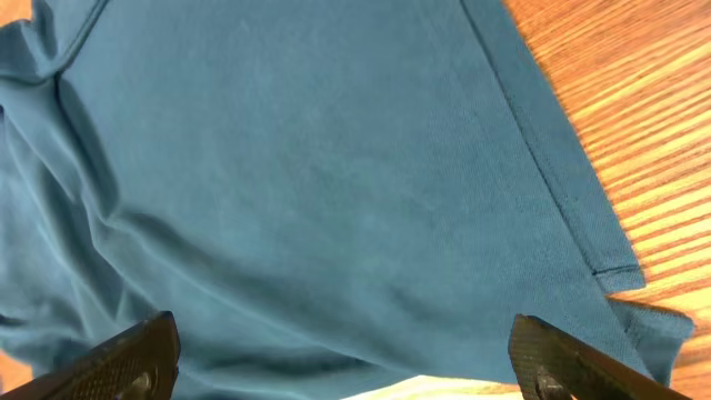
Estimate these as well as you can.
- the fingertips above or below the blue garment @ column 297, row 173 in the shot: below
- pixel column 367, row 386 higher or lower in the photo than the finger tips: lower
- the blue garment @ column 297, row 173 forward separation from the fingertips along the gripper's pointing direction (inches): 6.8
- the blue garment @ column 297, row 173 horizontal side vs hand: left
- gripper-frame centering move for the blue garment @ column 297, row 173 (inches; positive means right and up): -1.6, -0.8
